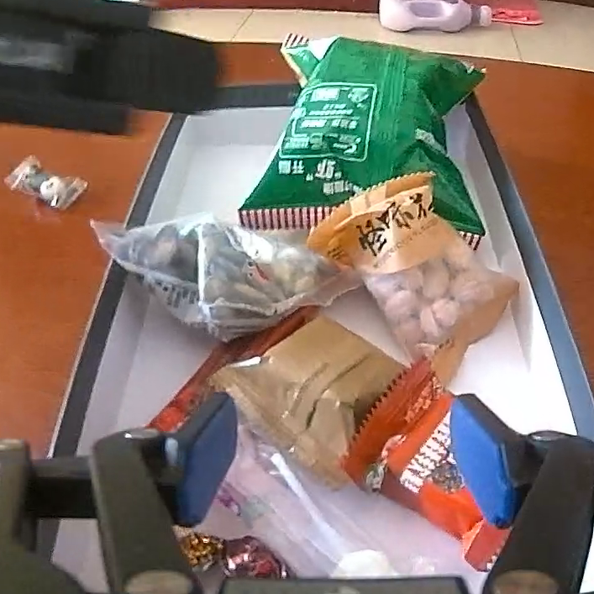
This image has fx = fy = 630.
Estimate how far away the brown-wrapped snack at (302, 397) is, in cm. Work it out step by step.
Actual size ≈ 4.9 cm
Endpoints: (271, 441), (350, 331)
Size in pixels = √((350 - 271)² + (441 - 331)²) = 135 px
Distance from the camera = focal length × actual size / size in pixels = 630 × 4.9 / 135 = 22.9 cm
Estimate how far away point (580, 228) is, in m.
0.326
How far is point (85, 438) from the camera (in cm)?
19.3
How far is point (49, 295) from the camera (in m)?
0.282
